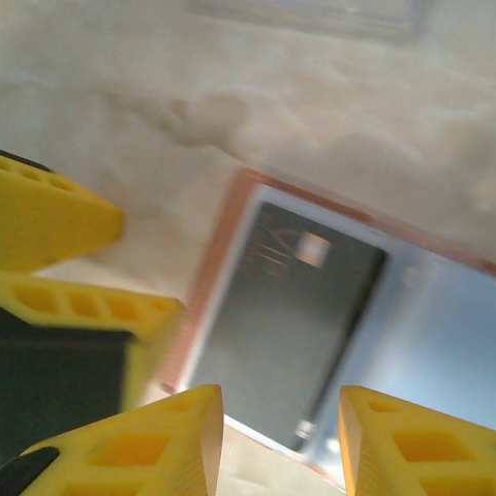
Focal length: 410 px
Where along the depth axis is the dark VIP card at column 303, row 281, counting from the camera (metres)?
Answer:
0.159 metres.
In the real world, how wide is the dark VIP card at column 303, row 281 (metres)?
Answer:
0.052 metres.
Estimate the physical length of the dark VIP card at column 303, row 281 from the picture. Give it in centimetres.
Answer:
8.7 centimetres.
